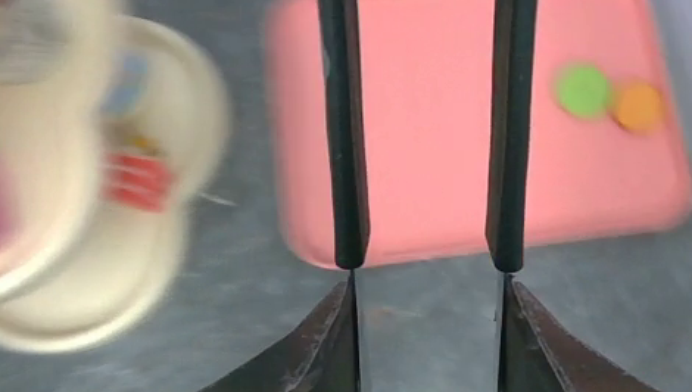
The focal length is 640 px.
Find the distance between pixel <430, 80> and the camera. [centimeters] Approximately 48.8 centimeters.
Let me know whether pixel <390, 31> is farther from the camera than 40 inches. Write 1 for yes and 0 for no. 0
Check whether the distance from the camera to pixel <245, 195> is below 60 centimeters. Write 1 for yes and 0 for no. 1
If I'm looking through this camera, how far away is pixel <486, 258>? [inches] 17.9 inches or so.
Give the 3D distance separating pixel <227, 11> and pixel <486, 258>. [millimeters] Straight line: 275 millimeters.
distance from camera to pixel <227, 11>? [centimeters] Maybe 51.4 centimeters.
